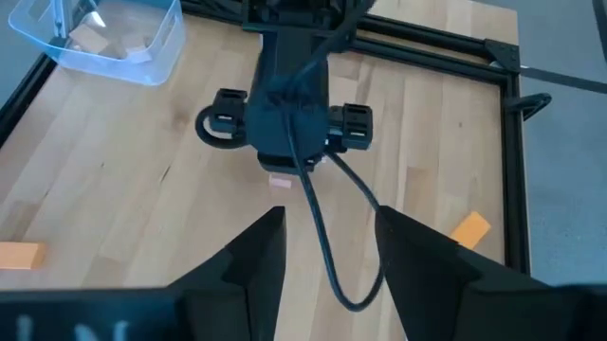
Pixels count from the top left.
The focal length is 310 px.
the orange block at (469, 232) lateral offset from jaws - right: 8.5 in
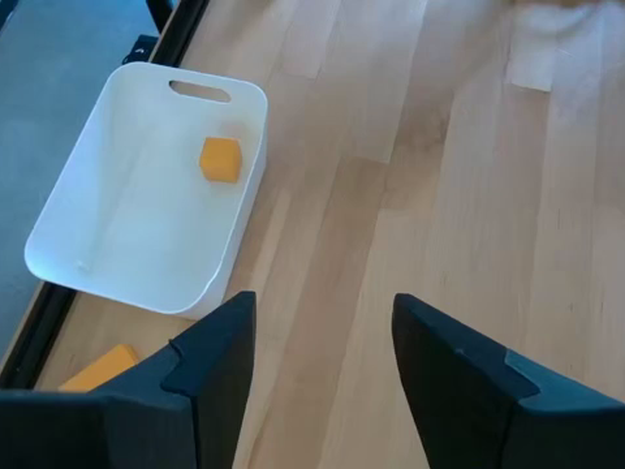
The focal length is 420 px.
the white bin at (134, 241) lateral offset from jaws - left: 6.1 in
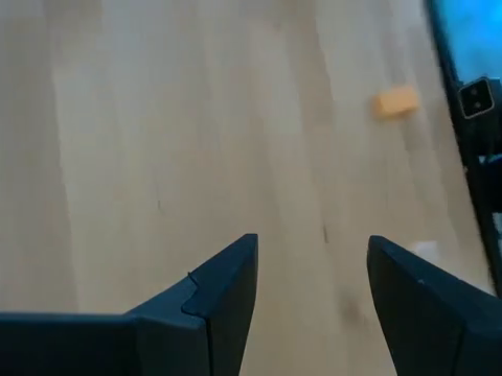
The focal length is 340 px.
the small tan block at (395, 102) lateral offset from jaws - right: 5.1 in
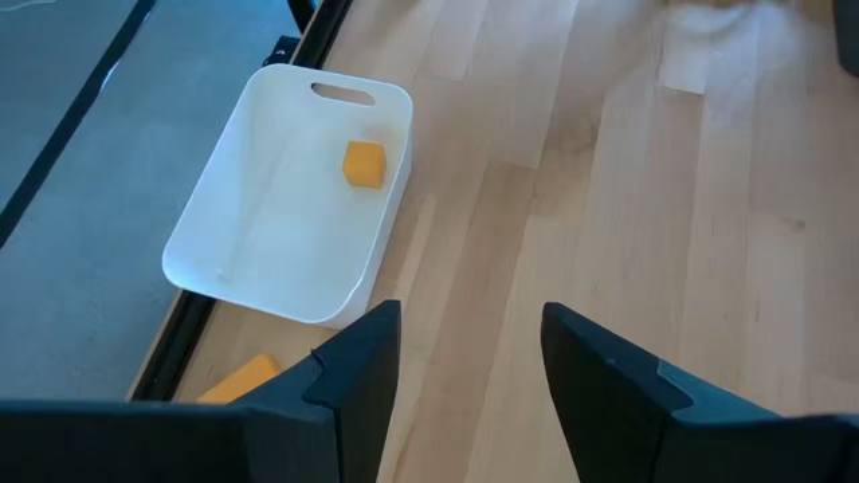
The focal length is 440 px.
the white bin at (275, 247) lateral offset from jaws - left: 6.1 in
